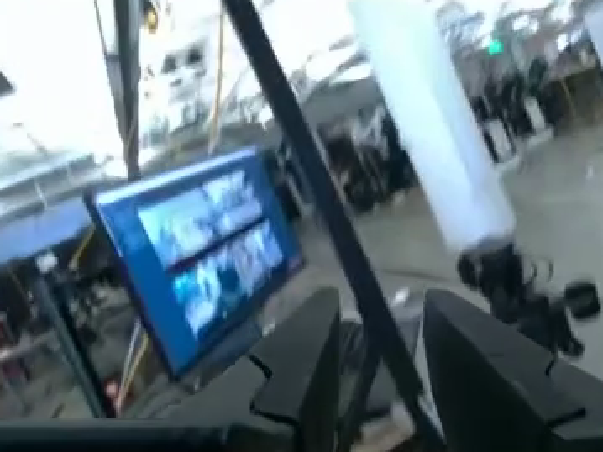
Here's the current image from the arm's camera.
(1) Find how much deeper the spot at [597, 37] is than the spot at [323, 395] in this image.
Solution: Around 4.06 m deeper.
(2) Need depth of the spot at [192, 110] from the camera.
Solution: I'd say 4.37 m.
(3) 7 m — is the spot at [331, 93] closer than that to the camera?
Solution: yep
